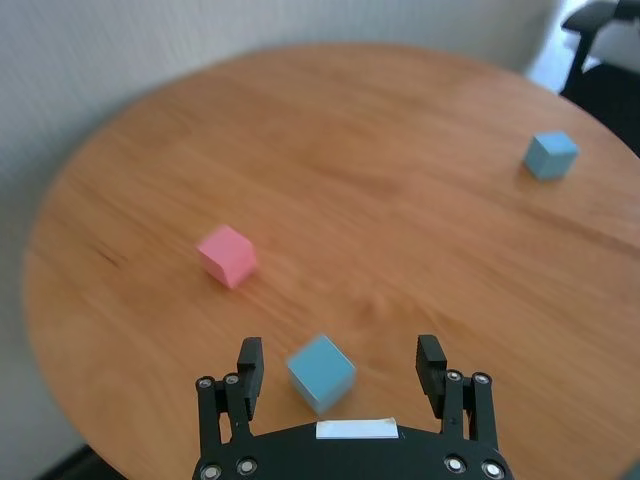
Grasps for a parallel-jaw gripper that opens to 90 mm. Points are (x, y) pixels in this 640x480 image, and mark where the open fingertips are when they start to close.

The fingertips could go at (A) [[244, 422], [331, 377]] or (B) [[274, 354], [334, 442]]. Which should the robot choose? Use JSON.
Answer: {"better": "B", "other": "finger_hits_object"}

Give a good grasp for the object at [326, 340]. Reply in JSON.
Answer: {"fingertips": [[288, 409], [351, 355]]}

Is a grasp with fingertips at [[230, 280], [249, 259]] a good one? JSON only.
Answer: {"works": false, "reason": "too_narrow"}

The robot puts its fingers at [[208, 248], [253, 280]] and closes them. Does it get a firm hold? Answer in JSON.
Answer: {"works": true}

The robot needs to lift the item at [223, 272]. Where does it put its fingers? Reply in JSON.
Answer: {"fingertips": [[200, 290], [257, 239]]}

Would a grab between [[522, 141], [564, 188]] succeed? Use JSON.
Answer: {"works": true}

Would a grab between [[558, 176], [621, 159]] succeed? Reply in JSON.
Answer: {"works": false, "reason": "finger_hits_object"}

